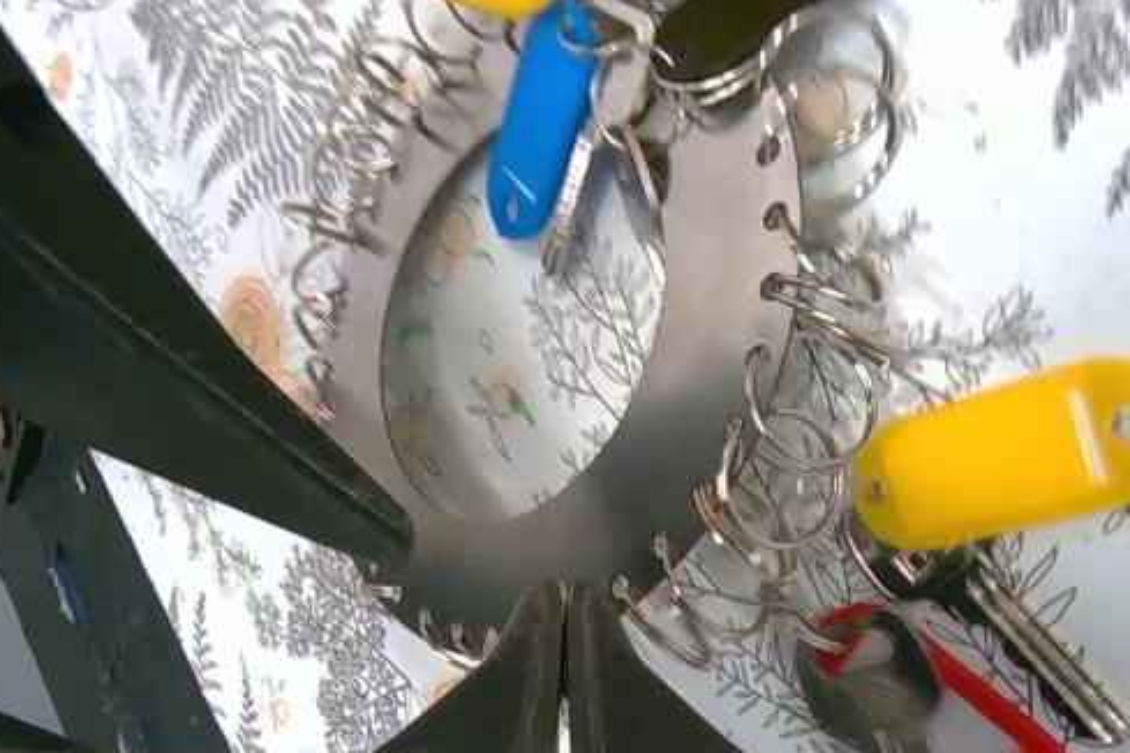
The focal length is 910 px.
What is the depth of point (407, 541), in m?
0.148
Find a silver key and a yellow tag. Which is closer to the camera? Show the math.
Silver key: pixel (876, 707), depth ≈ 15.7 cm
Yellow tag: pixel (1075, 440), depth ≈ 13.1 cm
Compare the depths: 13.1 < 15.7
Closer: yellow tag
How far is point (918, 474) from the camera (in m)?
0.144
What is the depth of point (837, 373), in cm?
15.9
